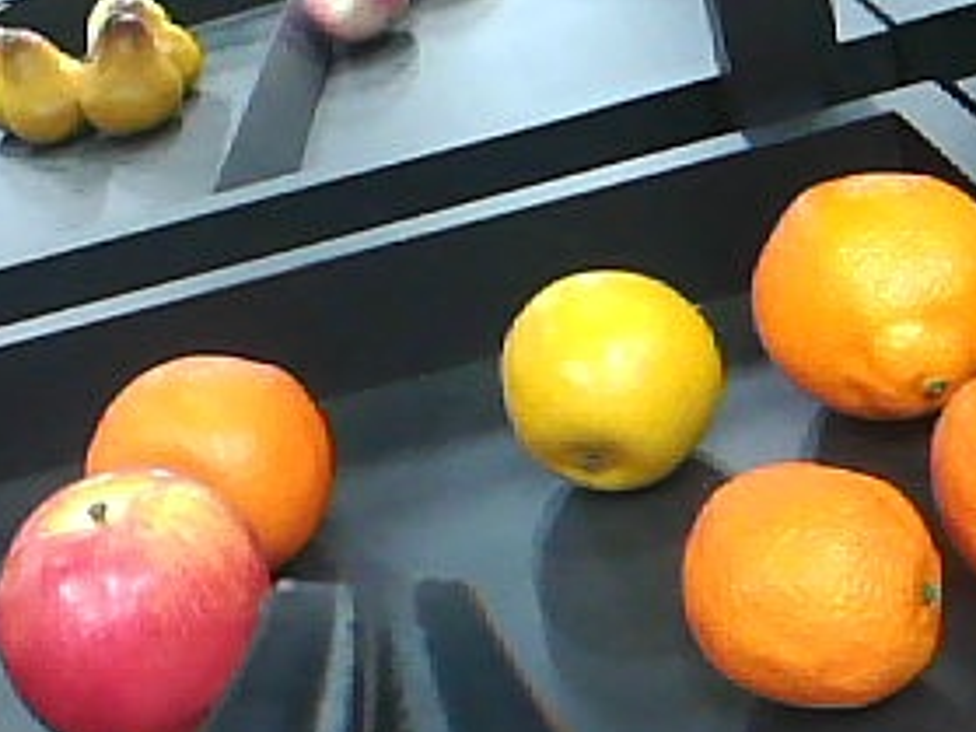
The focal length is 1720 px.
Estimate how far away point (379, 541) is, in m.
0.70
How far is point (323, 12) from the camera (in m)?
1.30
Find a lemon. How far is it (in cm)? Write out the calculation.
Pixel: (610, 366)
Edges: (501, 380), (722, 380)
Span in pixels = 722 - 501 = 221 px
Real span ≈ 8.4 cm
Distance = focal length * real span / span in pixels = 1720 * 8.4 / 221 = 65.4 cm
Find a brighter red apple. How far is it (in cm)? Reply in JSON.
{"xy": [127, 604], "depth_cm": 53.6}
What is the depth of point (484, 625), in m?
0.11
